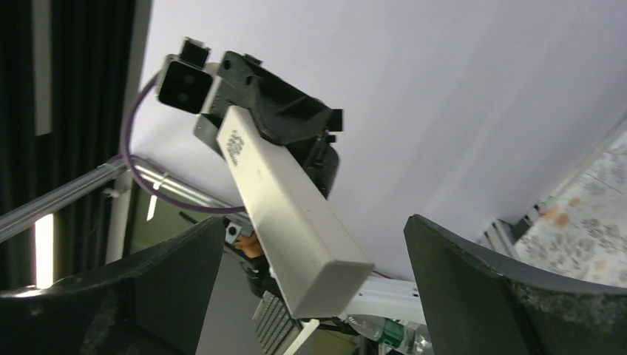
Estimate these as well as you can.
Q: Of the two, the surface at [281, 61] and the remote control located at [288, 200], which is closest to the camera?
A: remote control located at [288, 200]
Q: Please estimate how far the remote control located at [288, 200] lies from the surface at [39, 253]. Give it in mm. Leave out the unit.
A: 3110
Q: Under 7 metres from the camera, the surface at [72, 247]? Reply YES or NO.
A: YES
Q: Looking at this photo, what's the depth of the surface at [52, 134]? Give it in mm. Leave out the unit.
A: 1984
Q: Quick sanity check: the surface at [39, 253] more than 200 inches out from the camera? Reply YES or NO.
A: NO
